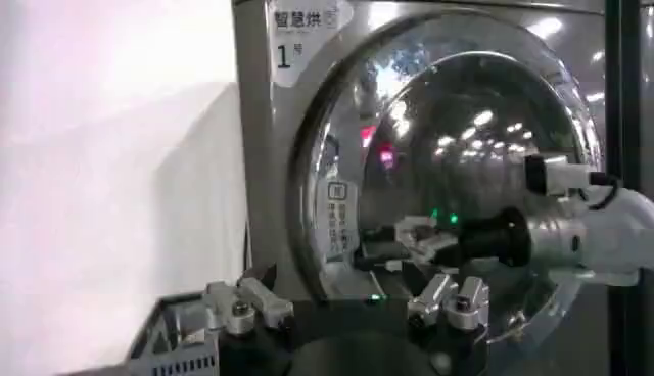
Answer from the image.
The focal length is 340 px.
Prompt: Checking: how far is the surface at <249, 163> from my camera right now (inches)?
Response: 19.5 in or so.

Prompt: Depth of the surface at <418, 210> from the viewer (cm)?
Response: About 53.5 cm.

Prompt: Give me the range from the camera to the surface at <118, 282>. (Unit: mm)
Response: I'd say 1156 mm.

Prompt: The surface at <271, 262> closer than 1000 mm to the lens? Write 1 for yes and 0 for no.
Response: 1

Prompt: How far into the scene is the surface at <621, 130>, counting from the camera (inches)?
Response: 25.7 in from the camera.

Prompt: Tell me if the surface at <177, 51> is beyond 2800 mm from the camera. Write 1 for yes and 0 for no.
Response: 0

